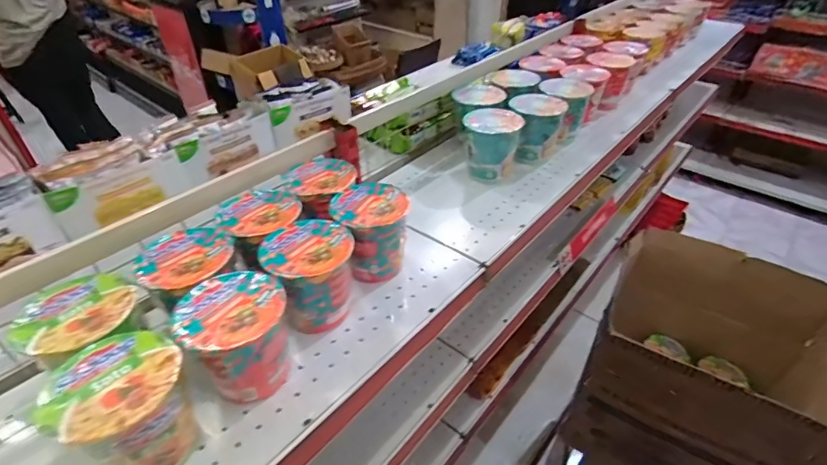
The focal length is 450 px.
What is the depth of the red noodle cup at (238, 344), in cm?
48.6
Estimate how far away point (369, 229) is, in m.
0.58
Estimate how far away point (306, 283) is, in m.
0.51
